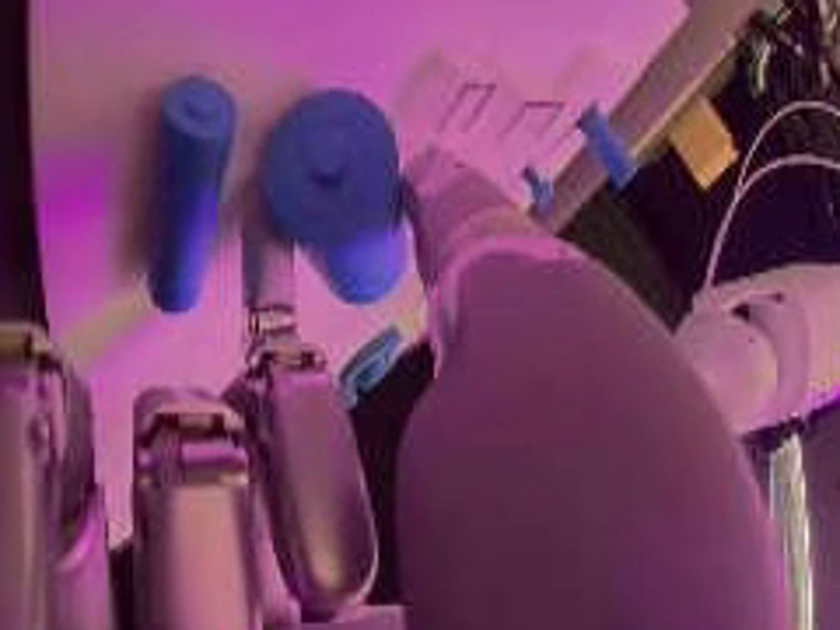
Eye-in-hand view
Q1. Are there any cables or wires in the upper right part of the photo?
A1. Yes, there are cables and wires in the upper right part of the photo.

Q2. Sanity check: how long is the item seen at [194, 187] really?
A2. approx. 0.047m

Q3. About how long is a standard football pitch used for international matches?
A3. A football pitch for international matches is about 100 to 110 metres long.

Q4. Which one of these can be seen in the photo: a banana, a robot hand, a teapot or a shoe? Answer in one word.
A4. Hand

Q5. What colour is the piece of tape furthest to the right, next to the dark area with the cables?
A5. The piece of tape furthest to the right is yellow-orange.

